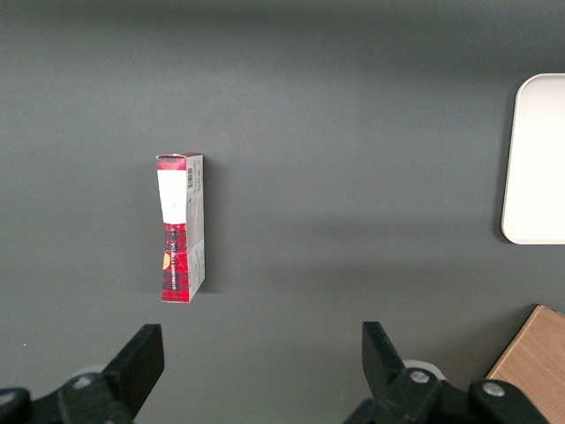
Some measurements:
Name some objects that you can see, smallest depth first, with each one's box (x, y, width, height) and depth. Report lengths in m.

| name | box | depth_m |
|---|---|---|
| red and white box | [156, 153, 49, 150] | 0.429 |
| brown wooden block | [487, 306, 78, 118] | 0.541 |
| white plastic tray | [502, 74, 63, 170] | 0.545 |

